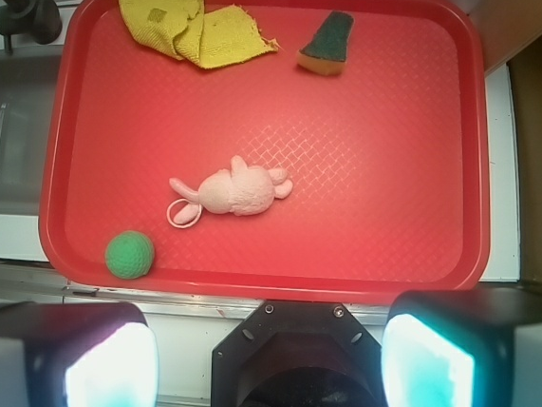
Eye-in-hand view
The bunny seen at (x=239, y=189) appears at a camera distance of 28 cm.
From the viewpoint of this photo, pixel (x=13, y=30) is 31 cm away.
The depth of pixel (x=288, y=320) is 28 cm.
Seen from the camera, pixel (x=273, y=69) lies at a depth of 32 cm.
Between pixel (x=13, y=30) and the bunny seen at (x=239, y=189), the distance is 31 cm.
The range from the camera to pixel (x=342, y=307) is 29 cm.
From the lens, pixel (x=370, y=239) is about 31 cm away.
